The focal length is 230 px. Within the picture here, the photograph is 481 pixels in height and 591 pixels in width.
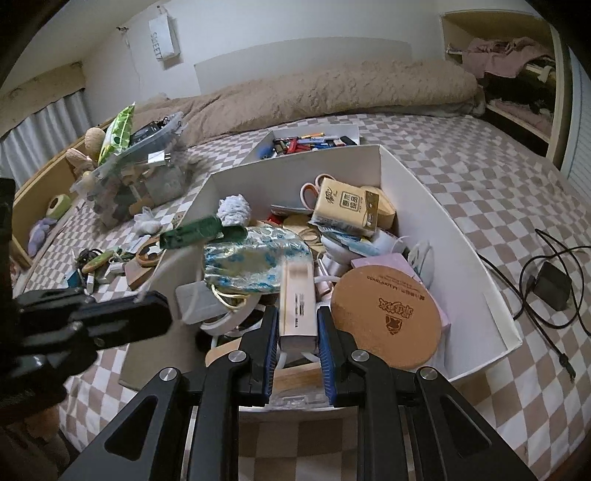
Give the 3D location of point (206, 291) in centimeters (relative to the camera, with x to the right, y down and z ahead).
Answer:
(-9.2, 3.7, 21.5)

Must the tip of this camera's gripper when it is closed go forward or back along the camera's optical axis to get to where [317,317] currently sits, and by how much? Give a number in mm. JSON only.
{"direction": "back", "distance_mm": 21}

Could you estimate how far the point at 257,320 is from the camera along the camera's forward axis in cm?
19.5

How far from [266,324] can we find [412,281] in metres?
0.143

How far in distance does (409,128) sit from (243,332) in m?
0.789

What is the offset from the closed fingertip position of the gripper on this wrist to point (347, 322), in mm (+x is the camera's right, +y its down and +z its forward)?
(33, 11, 22)

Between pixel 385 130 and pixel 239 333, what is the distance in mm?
731

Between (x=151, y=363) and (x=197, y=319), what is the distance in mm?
68

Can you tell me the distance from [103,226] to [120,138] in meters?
0.319

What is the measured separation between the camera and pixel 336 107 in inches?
29.15

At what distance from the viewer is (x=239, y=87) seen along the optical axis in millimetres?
839

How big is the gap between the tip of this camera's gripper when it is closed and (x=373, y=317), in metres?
0.059

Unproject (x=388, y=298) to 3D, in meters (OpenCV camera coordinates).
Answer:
(0.071, 0.034, 0.166)

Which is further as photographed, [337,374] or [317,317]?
[317,317]

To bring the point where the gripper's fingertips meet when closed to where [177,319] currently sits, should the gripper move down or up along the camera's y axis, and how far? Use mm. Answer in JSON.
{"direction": "down", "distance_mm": 26}

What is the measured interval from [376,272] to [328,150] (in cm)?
20.1

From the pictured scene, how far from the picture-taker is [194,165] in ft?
2.225

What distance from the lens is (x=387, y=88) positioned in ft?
2.159

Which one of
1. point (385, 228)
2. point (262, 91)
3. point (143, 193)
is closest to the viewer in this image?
point (385, 228)

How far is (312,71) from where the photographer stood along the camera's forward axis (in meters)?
0.764

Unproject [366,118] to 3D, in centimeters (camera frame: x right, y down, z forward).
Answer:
(25.9, -51.6, 72.6)

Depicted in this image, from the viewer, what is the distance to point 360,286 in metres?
0.174

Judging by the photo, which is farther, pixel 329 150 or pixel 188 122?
pixel 188 122

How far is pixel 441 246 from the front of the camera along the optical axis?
0.180 metres

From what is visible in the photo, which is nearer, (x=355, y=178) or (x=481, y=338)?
(x=481, y=338)

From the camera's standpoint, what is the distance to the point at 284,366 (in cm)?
16.2

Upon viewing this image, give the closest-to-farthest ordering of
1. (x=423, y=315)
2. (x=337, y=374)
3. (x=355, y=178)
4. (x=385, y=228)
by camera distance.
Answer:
1. (x=337, y=374)
2. (x=423, y=315)
3. (x=385, y=228)
4. (x=355, y=178)
